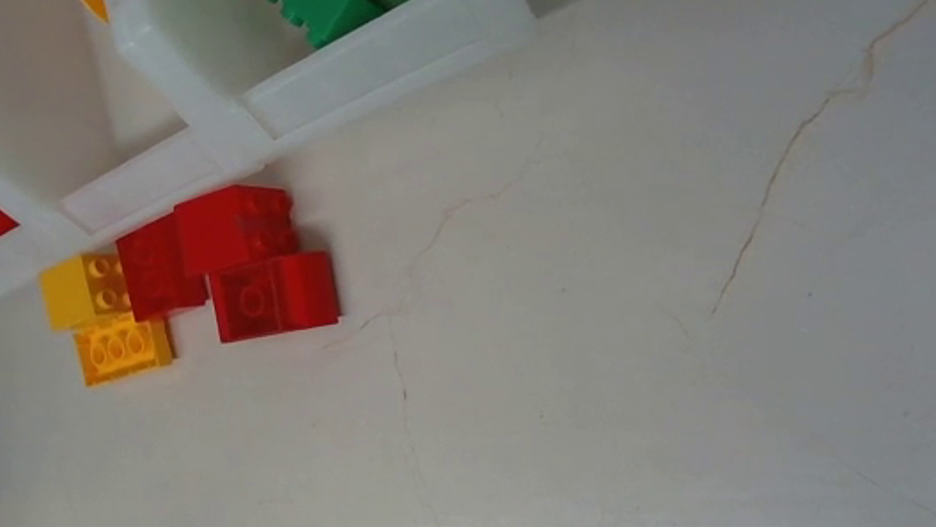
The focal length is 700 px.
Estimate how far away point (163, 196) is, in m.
0.31
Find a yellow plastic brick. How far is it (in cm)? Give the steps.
Position in the image: (119, 348)
Edges: (115, 317), (131, 374)
Size in the image = sqrt((131 - 115)^2 + (374 - 317)^2) = 59 px
Physical size: about 3.1 cm
Distance from the camera = focal length * physical size / size in the image = 700 * 3.1 / 59 = 36.8 cm
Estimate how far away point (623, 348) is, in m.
0.24
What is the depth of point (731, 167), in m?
0.22
